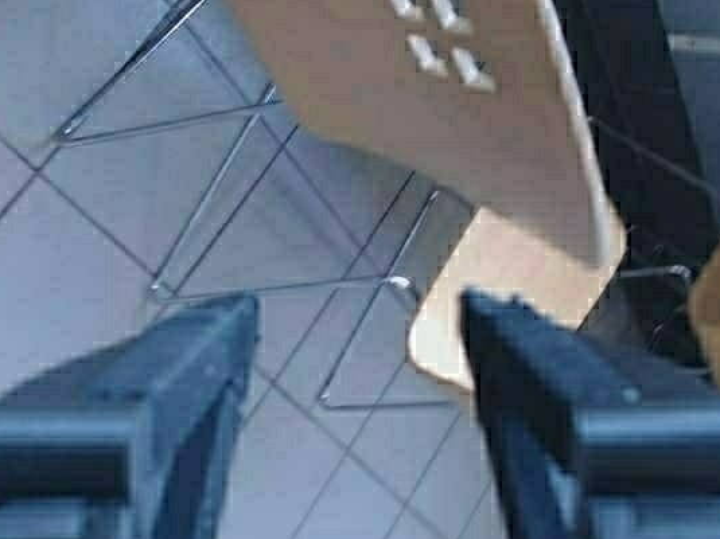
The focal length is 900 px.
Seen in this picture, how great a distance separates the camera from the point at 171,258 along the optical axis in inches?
48.53

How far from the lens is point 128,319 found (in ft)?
3.926

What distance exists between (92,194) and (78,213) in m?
0.030

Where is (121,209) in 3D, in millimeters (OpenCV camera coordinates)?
(-312, -79, 1179)

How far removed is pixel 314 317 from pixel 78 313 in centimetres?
41.0

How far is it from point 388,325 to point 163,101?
58.2cm

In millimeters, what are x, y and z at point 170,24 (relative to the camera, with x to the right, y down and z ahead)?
(-250, -324, 1191)

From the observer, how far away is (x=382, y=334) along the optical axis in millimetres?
1561

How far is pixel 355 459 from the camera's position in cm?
156.7

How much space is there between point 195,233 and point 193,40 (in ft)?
0.859

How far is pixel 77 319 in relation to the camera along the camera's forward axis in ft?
3.756

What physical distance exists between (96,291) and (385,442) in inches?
26.15

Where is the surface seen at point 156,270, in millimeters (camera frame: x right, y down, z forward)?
(-276, 2, 1221)

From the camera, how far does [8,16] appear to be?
1047 mm

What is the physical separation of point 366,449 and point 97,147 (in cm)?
73.3

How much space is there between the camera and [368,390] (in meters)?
1.557

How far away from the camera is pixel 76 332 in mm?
1147

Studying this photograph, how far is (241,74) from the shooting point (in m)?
1.283
